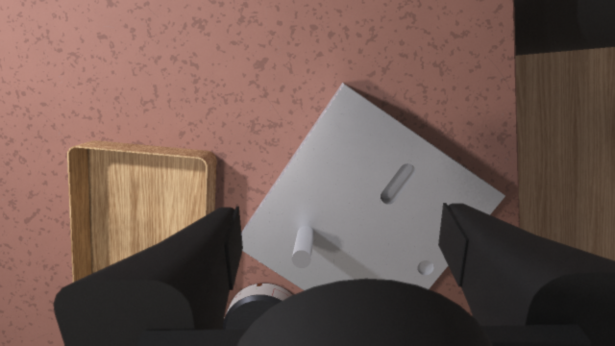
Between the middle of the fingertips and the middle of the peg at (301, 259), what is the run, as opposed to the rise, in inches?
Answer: 4 inches
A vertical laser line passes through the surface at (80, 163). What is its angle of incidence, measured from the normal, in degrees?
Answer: 90 degrees
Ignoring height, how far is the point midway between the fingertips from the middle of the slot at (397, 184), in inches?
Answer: 3 inches
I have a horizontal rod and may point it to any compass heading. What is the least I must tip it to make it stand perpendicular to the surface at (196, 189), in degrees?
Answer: 90 degrees
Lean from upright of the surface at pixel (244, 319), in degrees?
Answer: 90 degrees
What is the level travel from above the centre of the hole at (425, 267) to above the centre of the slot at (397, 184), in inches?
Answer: 3 inches
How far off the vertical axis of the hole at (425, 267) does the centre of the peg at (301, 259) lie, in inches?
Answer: 5 inches
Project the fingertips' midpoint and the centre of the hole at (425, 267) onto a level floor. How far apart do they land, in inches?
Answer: 6 inches
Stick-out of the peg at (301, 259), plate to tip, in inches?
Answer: 2 inches
